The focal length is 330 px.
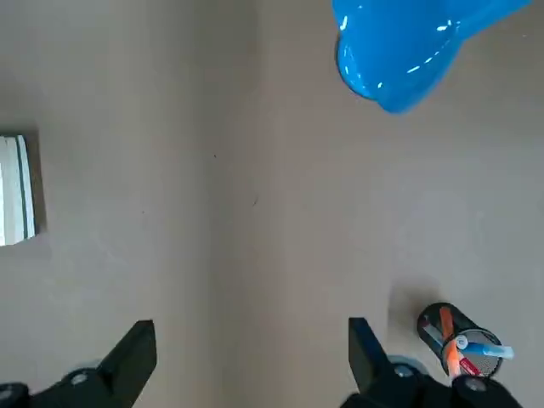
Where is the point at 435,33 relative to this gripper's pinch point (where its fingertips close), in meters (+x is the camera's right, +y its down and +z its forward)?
(0.116, -0.168, 0.060)

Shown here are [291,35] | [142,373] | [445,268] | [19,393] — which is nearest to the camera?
[19,393]

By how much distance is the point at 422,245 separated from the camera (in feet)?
1.80

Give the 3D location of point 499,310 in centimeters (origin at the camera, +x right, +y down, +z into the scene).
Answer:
(39.0, 18.2, 56.3)

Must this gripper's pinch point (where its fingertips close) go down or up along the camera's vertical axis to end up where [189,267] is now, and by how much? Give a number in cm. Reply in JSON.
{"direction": "down", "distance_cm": 5.1}

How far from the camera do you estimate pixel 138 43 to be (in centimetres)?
51.5

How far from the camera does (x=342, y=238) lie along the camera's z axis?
550 millimetres

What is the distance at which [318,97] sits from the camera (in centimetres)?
52.0

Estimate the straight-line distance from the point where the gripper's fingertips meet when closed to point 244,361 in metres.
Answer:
0.49

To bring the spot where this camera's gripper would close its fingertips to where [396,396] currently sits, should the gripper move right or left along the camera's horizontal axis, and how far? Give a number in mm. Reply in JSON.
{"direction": "right", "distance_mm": 41}

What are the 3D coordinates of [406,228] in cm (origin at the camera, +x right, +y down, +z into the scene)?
(22.2, 3.8, 54.6)

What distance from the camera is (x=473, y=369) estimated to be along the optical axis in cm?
48.6

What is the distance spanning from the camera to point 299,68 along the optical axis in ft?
1.69

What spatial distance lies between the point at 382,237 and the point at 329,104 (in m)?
0.24

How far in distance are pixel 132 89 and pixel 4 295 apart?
428mm

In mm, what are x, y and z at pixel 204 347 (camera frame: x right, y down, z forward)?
(-122, 252, 583)

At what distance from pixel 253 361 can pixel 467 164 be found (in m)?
0.49

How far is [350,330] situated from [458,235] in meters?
0.50

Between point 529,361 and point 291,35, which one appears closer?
point 291,35

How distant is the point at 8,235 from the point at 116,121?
24.7 centimetres

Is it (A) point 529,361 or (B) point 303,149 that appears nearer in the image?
(B) point 303,149

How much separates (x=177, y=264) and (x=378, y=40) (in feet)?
1.53

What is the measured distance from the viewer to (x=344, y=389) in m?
0.59

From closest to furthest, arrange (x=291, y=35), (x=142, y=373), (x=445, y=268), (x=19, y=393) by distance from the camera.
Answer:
1. (x=19, y=393)
2. (x=142, y=373)
3. (x=291, y=35)
4. (x=445, y=268)

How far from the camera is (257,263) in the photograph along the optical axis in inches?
22.01

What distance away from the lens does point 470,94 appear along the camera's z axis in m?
0.51

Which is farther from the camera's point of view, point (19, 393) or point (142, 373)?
point (142, 373)
